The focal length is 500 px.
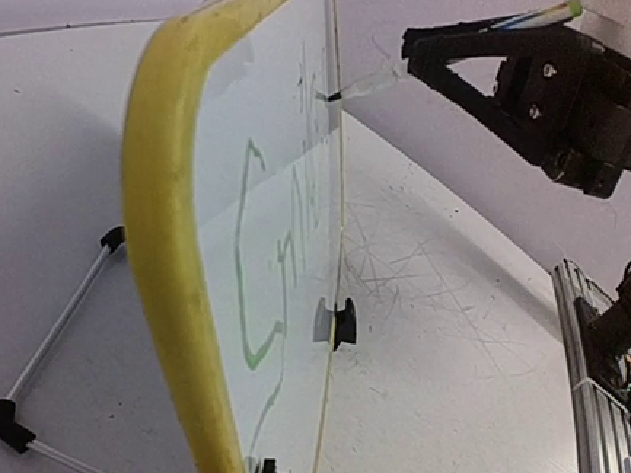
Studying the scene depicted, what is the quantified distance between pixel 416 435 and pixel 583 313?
0.456 meters

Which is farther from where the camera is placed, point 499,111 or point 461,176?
point 461,176

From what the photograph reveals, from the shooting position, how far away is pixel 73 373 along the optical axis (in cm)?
21.8

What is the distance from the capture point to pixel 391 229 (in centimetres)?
53.0

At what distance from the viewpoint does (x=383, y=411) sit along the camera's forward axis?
0.318 m

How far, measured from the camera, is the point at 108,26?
0.556 m

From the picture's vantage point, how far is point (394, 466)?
0.286 metres

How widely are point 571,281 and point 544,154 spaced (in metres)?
0.604

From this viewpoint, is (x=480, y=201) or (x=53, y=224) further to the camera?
(x=480, y=201)

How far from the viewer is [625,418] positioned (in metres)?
0.500

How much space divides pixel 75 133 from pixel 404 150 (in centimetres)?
54.7

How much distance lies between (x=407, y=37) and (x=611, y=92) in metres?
0.099

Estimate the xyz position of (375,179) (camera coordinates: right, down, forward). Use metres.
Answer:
(0.074, -0.070, 0.611)

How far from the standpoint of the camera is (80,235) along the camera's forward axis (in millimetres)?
286

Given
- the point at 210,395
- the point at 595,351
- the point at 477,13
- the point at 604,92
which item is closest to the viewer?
the point at 210,395

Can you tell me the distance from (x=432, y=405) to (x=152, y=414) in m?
0.212

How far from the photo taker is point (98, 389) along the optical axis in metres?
0.219

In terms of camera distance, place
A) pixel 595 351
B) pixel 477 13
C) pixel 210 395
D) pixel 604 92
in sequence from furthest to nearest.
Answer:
1. pixel 477 13
2. pixel 595 351
3. pixel 604 92
4. pixel 210 395

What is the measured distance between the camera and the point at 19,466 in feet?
0.551

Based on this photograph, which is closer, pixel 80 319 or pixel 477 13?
pixel 80 319

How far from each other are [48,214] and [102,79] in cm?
22.1

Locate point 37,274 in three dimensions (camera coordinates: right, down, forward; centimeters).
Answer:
(-15.5, 2.1, 24.7)

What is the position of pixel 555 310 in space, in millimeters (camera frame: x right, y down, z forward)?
(342, 102, 643)
